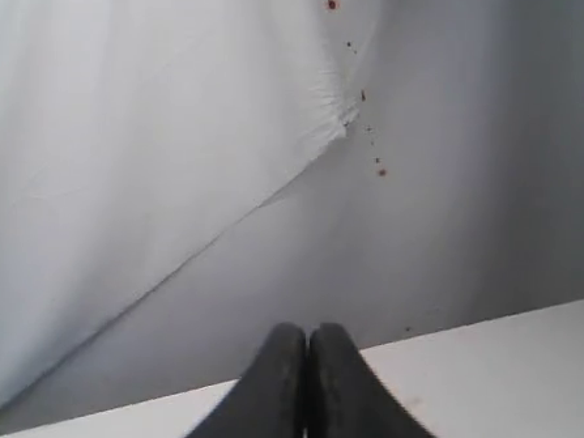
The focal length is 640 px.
Q1. Under 30 inches from the camera, the spot at pixel column 551, row 357? (Y/N)
A1. Y

Q2. Need depth of the spot at pixel column 191, row 86 from the camera. (in inches)
A2. 26 inches

Q3. Distance of the spot at pixel column 122, row 370 from the lens? (in inches)
A3. 29 inches

Q4. Tell me the distance from the viewpoint to the spot at pixel column 137, row 219. (in inches)
A4. 27 inches

Q5. For this image, determine the depth of the spot at pixel column 261, row 222. (in inches)
A5. 28 inches

